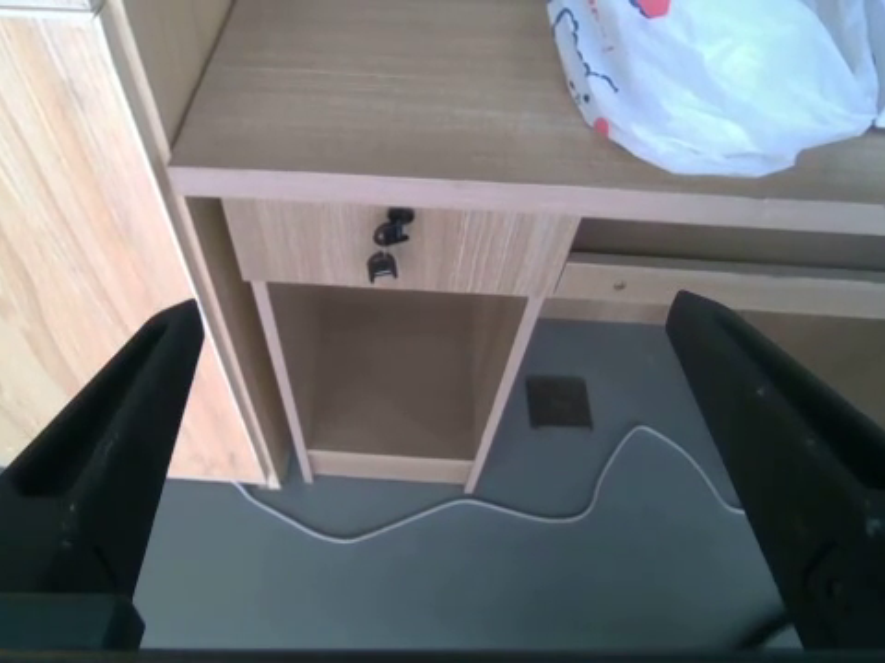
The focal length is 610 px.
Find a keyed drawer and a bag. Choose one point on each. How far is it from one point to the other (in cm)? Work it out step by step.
Keyed drawer: pixel (308, 242), depth ≈ 49.4 cm
Bag: pixel (721, 83), depth ≈ 36.4 cm
Gap across the image ≈ 27.1 cm
Depth gap = 49.4 - 36.4 = 13.0 cm
Straight-line distance = √(gap across the image² + depth gap²) = √(27.1² + 13.0²) = 30.1 cm
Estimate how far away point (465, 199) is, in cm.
43.4
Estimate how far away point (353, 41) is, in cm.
51.9
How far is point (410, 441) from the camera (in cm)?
92.9
